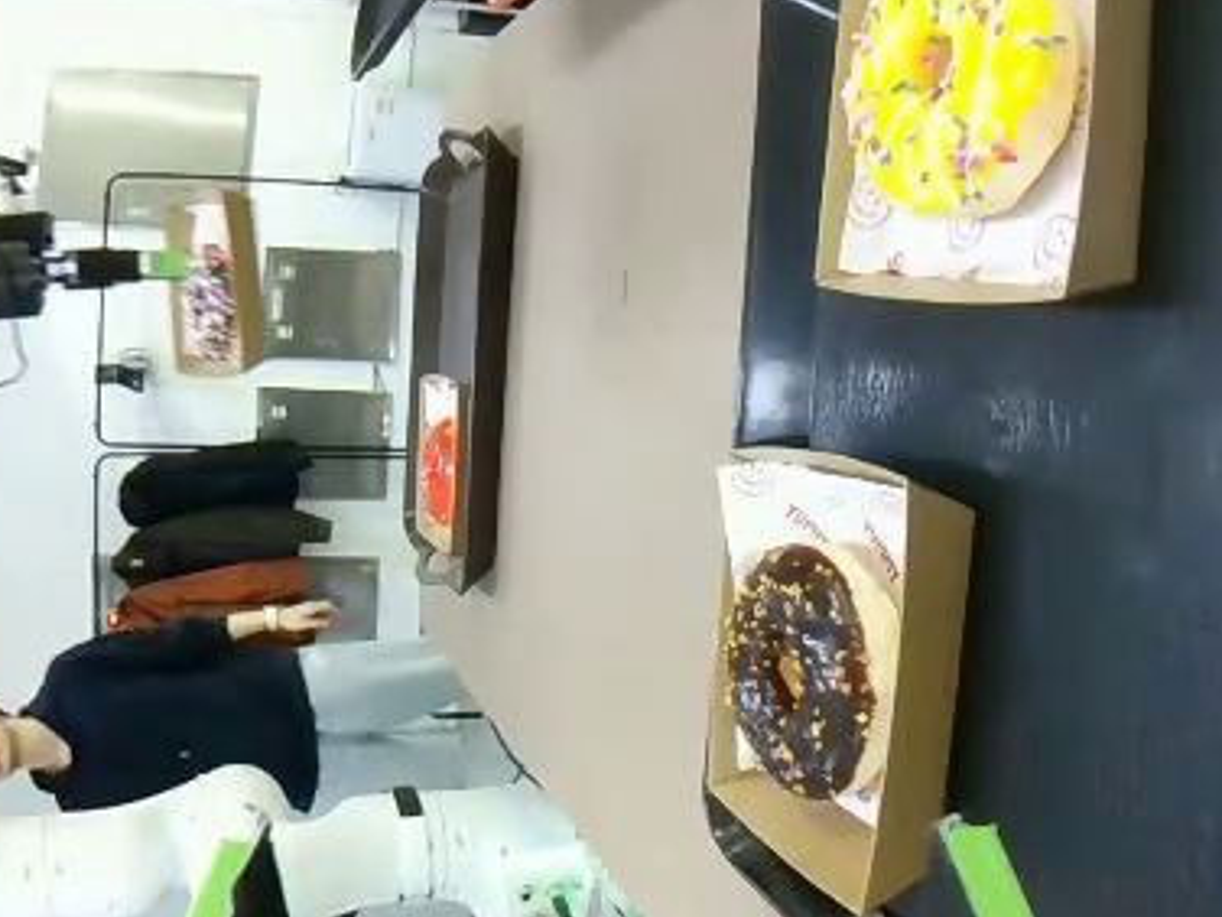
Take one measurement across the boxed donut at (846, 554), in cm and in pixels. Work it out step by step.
Physical span ~ 15.2 cm
Edge pixels: (830, 894), (846, 459)
Span in pixels = sqrt((846 - 830)**2 + (894 - 459)**2) = 435 px
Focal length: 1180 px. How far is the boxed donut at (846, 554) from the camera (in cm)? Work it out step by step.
Distance from the camera = focal length * physical span / span in pixels = 1180 * 15.2 / 435 = 41.2 cm
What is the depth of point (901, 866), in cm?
36.2
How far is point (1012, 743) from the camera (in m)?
0.348
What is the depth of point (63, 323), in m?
3.982
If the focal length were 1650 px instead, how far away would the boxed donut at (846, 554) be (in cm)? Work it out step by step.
Distance from the camera = focal length * physical span / span in pixels = 1650 * 15.2 / 435 = 57.7 cm
